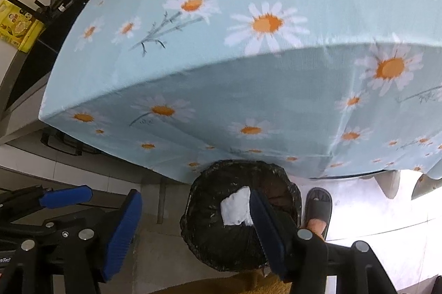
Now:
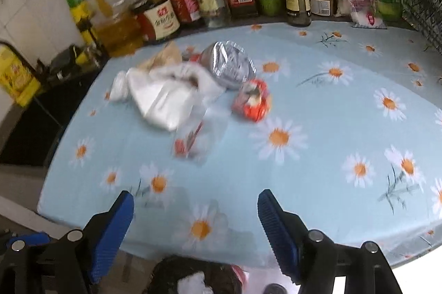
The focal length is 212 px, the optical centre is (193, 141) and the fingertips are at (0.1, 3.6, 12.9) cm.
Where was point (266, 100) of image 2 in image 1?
out of view
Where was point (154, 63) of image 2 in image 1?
out of view
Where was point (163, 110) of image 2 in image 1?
out of view
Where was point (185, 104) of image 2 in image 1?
out of view
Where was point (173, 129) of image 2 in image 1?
out of view
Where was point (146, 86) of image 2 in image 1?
out of view
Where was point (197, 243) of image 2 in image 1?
[267, 38]
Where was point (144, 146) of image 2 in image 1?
out of view
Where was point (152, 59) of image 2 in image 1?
out of view
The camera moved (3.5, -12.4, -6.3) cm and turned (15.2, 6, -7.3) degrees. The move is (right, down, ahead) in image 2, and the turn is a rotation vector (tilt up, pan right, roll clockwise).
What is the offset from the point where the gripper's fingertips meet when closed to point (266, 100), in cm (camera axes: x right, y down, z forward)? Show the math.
Same point in image 1: out of view, so can't triangulate
Estimated depth: about 23.5 cm
Right of the camera: about 8.5 cm
Down from the camera: about -4.8 cm
From the fingertips = (right, down, depth) - fingertips = (8.5, -4.8, 23.5) - (0.1, 3.6, 12.9) = (8.4, -8.4, 10.6) cm
If I closed now, would that point be between the fingertips? no
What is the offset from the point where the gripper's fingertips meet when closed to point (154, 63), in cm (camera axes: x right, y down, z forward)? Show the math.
Same point in image 1: out of view, so can't triangulate
Estimated depth: about 30.6 cm
Right of the camera: about -6.1 cm
Down from the camera: about -11.9 cm
From the fingertips = (right, down, depth) - fingertips = (-6.1, -11.9, 30.6) - (0.1, 3.6, 12.9) = (-6.2, -15.5, 17.7) cm
If I closed now, would that point be between the fingertips? no
